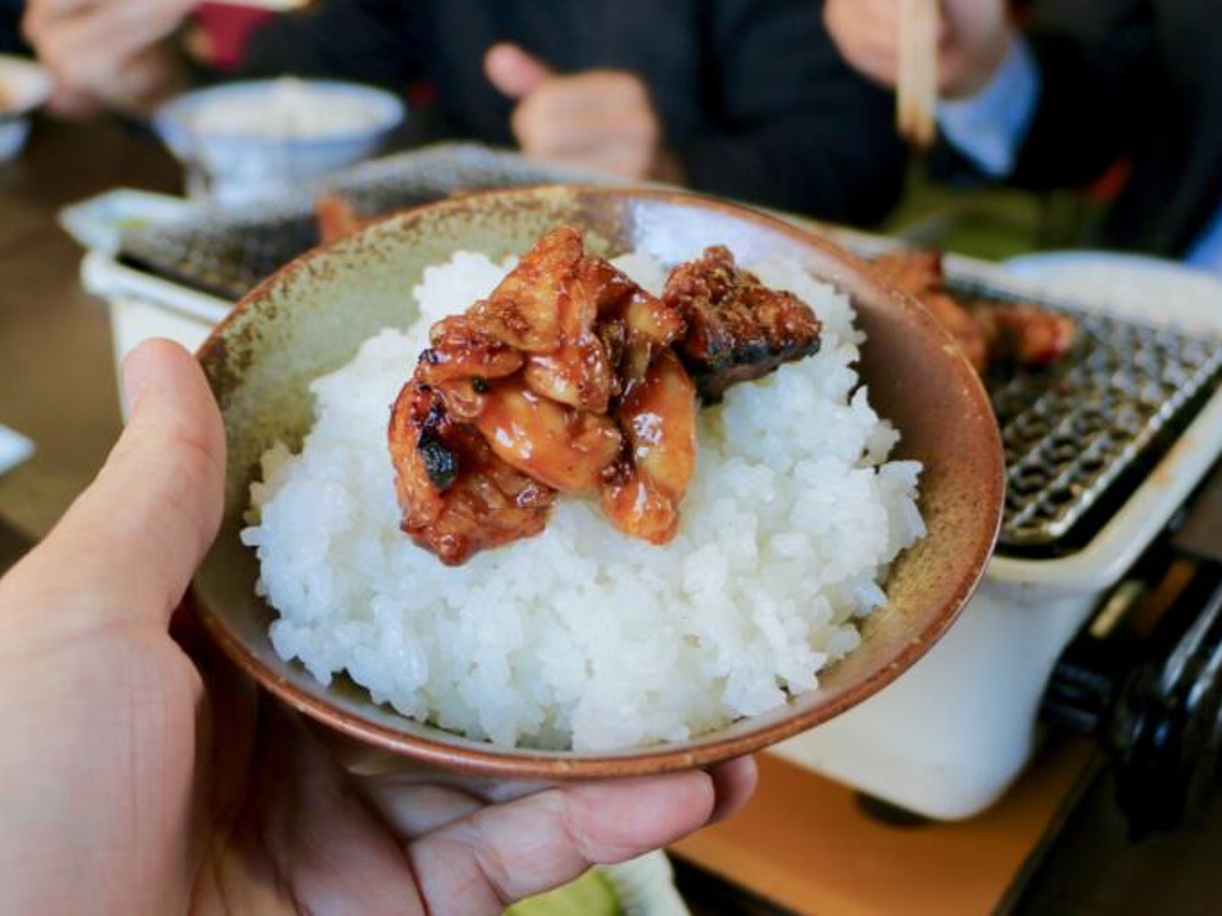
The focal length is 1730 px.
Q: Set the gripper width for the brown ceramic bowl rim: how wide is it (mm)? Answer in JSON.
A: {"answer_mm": 125}
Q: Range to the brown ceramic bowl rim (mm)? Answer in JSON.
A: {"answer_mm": 277}
